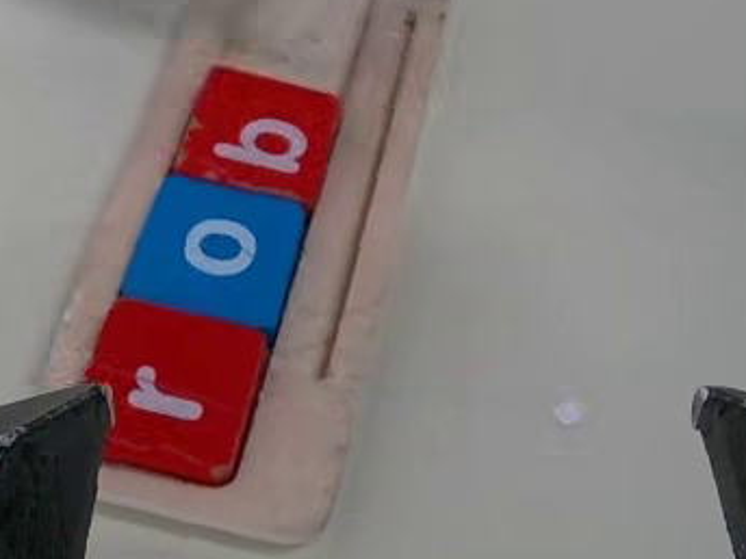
**Cutting away the image from the top down, is the red tile at (181,371) gone before the blue block at (220,248)?**
No

**Would lifting the red tile at (181,371) straight up in the picture leave it on the left side of the image?**
Yes

**If the items were listed from top to bottom as they appear in the image, would the blue block at (220,248) come after the red tile at (181,371)?**
No

